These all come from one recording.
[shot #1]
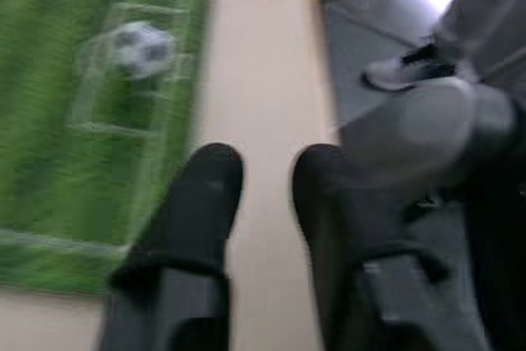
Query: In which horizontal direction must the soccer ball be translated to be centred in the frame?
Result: Right.
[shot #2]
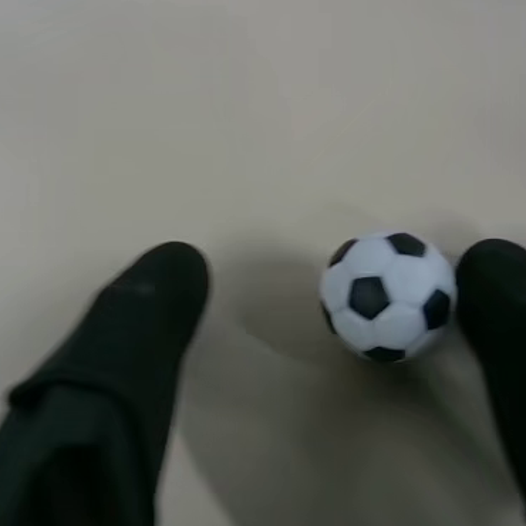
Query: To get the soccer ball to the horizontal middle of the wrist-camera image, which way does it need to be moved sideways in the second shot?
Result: Left.
